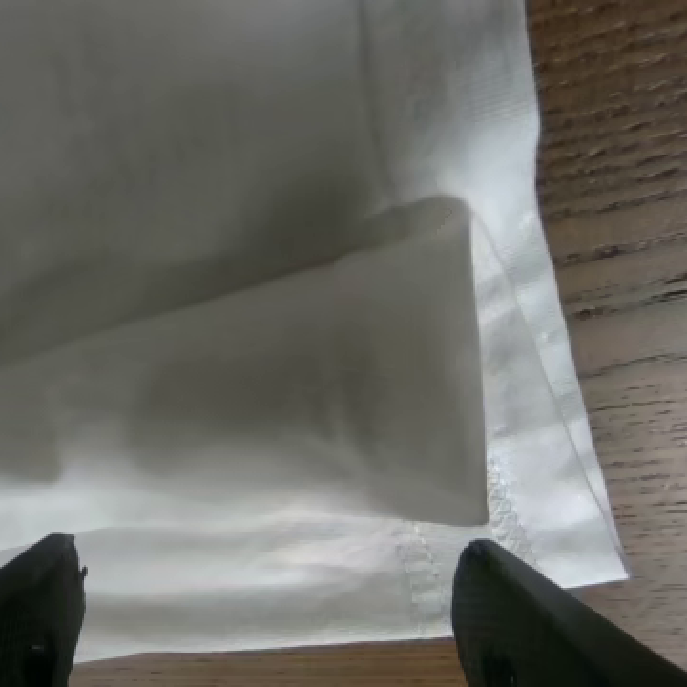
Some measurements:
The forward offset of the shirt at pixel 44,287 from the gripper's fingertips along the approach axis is 4 centimeters.
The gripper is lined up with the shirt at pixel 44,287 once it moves 4 centimeters left and 3 centimeters up.
